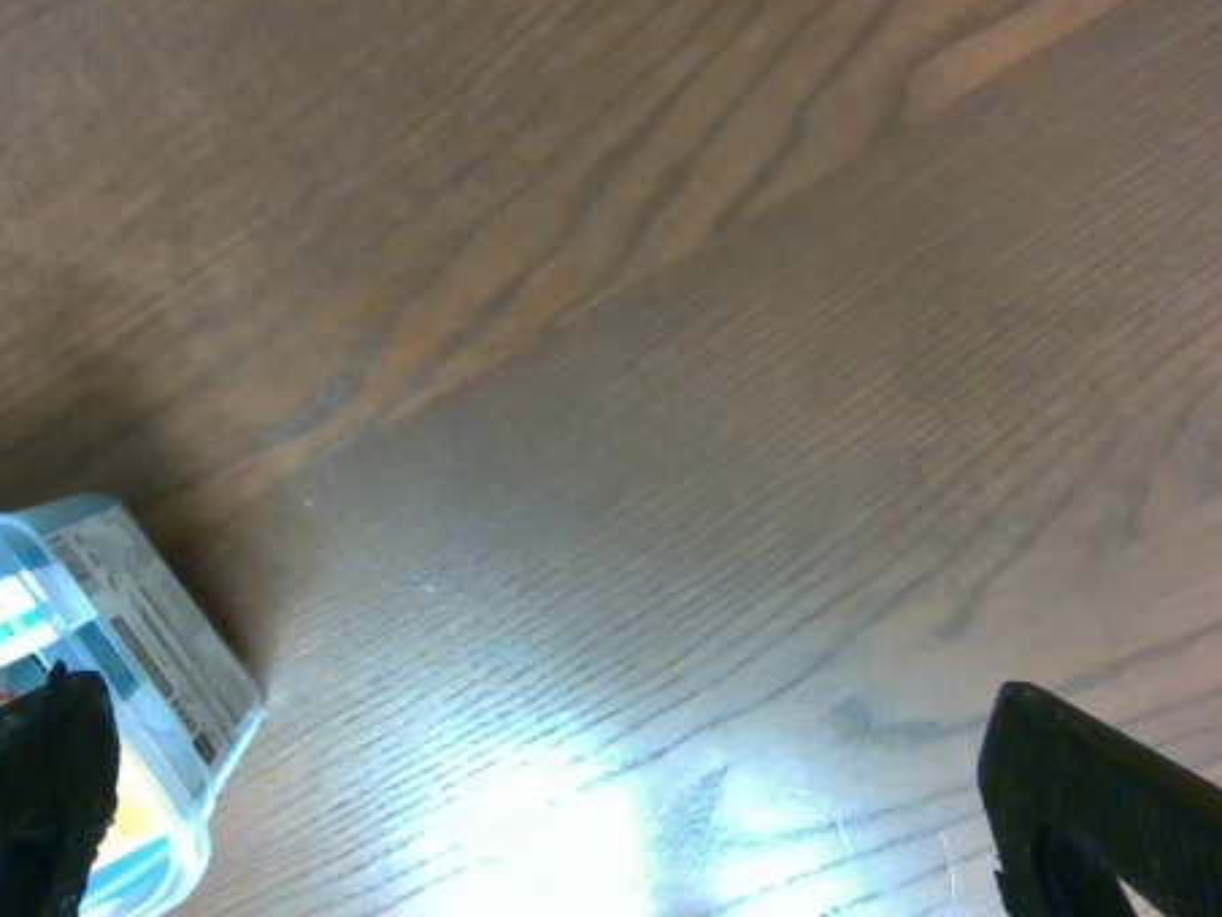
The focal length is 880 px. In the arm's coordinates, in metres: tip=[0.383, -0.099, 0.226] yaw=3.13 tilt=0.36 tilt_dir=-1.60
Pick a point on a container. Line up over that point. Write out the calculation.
Container: at (117, 623)
Going straight down, the gripper lands at: (546, 478)
Error right in the picture ≈ -0.139 m
Error up in the picture ≈ -0.042 m
Picture right, in the arm's axes = (cos(yaw), sin(yaw)) = (cos(3.13), sin(3.13)) = (-1.000, 0.012)
Picture up, in the arm's axes = (-sin(yaw), cos(yaw)) = (-0.012, -1.000)
Move = error right * picture right + error up * picture up = -0.139 * (-1.000, 0.012) + (-0.042) * (-0.012, -1.000) = (0.140, 0.040) m
New position = tip + move = (0.383, -0.099) + (0.140, 0.040) = (0.523, -0.059) m
Length of the move = sqrt(0.140^2 + 0.040^2) = 0.146 m
Lined up already (within 0.02 m)? 0.146 >= 0.02, so no
